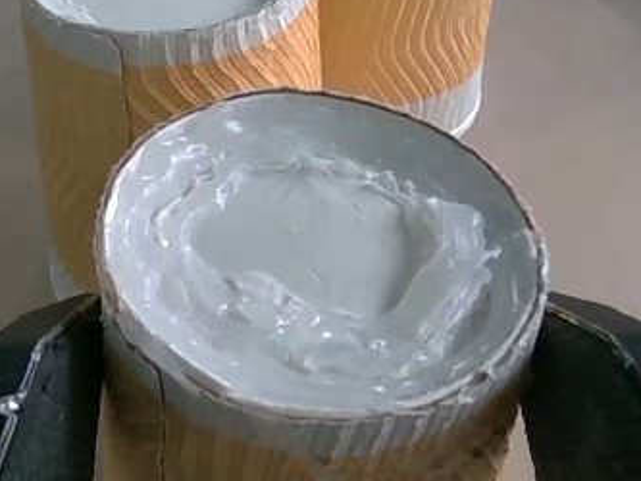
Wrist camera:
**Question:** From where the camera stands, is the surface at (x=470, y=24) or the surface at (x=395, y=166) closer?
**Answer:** surface at (x=395, y=166)

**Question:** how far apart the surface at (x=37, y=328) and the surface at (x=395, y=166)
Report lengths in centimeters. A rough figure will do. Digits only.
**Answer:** 5

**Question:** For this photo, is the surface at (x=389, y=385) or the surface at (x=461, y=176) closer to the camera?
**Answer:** surface at (x=389, y=385)

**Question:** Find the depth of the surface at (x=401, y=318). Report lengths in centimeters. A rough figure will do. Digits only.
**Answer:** 8

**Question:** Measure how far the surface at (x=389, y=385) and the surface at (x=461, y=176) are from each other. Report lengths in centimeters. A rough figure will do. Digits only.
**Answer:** 3

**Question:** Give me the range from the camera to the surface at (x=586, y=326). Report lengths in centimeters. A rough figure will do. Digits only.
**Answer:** 9

